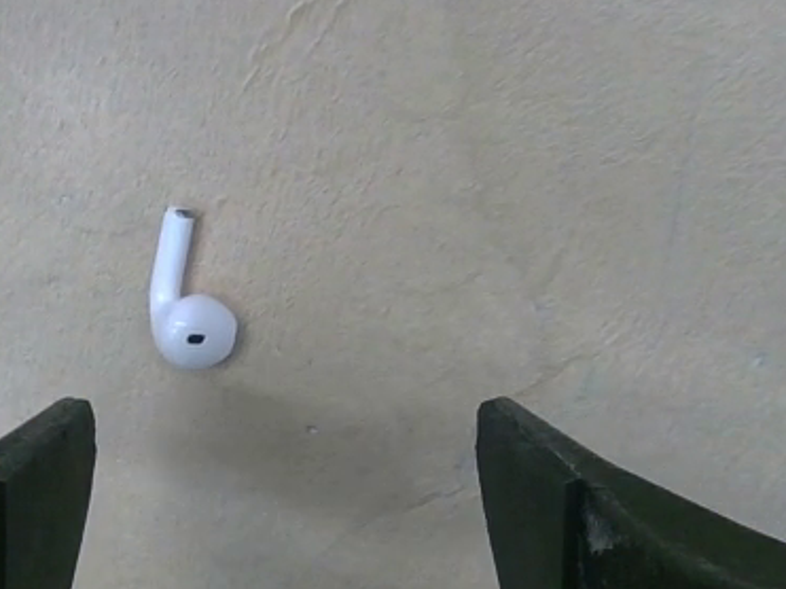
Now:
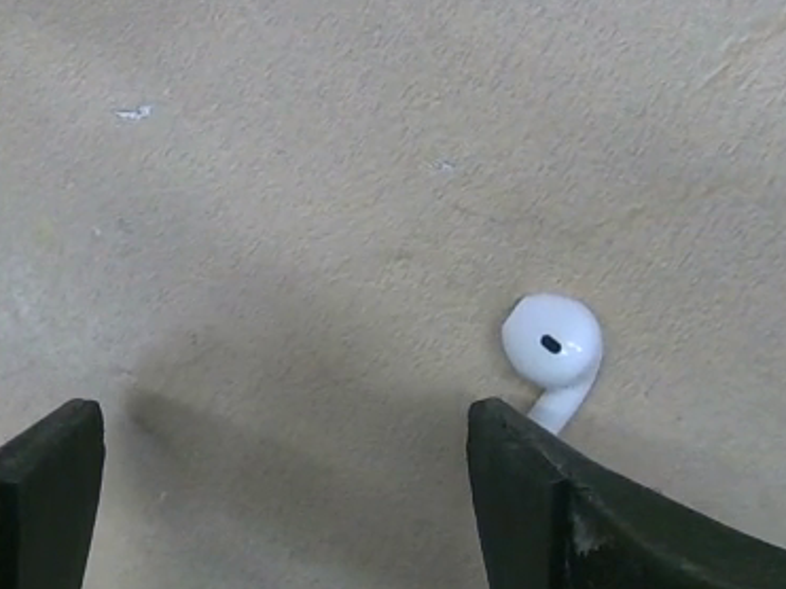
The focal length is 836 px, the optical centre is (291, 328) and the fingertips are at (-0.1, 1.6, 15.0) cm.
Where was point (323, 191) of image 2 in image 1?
out of view
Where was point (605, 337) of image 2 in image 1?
[231, 309]
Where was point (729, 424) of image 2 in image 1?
[351, 358]
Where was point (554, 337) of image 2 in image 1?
[198, 333]
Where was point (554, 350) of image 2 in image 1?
[199, 342]
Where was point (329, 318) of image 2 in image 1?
[10, 344]
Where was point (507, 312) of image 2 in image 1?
[147, 308]
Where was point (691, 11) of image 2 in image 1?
[217, 33]
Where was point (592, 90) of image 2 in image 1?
[159, 112]
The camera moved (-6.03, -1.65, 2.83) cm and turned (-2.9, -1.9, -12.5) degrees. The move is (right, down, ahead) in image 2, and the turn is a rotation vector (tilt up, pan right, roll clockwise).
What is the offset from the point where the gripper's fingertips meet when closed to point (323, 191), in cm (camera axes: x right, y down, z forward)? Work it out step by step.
In image 1: out of view, so can't triangulate
Depth by eye ≈ 14.8 cm
Right of the camera = (x − centre x) × depth / focal length = (323 − 291) × 14.8 / 836 = 0.6 cm
Down from the camera = (y − centre y) × depth / focal length = (191 − 328) × 14.8 / 836 = -2.4 cm
From the fingertips = (right, down, depth) − fingertips = (0.6, -2.4, 14.8) − (-0.1, 1.6, 15.0) = (0.7, -4.0, -0.2) cm
If I closed now, would that point be between the fingertips? no
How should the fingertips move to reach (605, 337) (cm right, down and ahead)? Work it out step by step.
In image 1: (231, 309)
Lens distortion: small
Without the rotation = (231, 309) rotated by (2.9, 1.9, 12.5) degrees = (269, 257)
Disparity in x = 269 − 605 = -336 px
Pixels from centre = 269 − 291 = -22 px
Depth = (focal length × move right − pixels from centre × move ahead) / disparity = (836 × (-6.03) − (-22) × 2.83) / (-336) = (-5041.08 − (-62.26)) / (-336) = -4978.82 / (-336) = 14.8 cm
Right of the camera = (x − centre x) × depth / focal length = (605 − 291) × 14.8 / 836 = 5.6 cm
Down from the camera = (y − centre y) × depth / focal length = (337 − 328) × 14.8 / 836 = 0.2 cm
From the fingertips = (right, down, depth) − fingertips = (5.6, 0.2, 14.8) − (-0.1, 1.6, 15.0) = (5.7, -1.4, -0.2) cm
If I closed now, would that point be between the fingertips? no
